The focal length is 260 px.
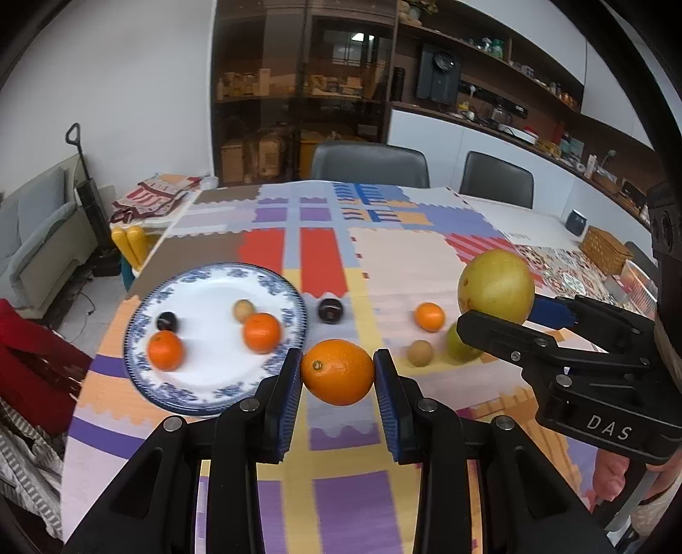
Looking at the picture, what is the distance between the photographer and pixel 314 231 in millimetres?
453

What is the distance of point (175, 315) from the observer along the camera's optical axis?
256mm

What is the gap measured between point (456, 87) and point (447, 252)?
1.457m

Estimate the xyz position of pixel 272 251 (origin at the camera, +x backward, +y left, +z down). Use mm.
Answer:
(-397, 102, -60)

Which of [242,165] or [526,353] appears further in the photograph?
[242,165]

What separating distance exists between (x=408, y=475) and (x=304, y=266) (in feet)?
0.970

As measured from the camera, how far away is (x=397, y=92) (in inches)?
43.00

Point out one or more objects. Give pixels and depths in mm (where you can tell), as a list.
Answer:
- patchwork cloth [400,272]: 381 mm
- dark pot [576,221]
- small brown fruit [243,310]: 269 mm
- blue-rimmed plate [200,396]: 198 mm
- dark plum [166,320]: 243 mm
- green apple [460,347]

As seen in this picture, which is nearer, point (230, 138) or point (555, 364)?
point (555, 364)

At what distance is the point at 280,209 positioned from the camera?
1.686 ft

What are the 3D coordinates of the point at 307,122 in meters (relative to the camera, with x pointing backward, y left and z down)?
(-1.187, 0.163, -0.892)

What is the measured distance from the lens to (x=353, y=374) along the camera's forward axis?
10.0cm

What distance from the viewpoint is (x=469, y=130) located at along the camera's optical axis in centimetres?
102.3

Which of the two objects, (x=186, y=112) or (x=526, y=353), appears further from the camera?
(x=186, y=112)

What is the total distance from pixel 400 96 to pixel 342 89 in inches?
12.91

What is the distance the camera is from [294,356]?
11.1 centimetres

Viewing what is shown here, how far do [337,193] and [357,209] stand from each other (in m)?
0.100

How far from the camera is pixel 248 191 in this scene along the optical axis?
593mm
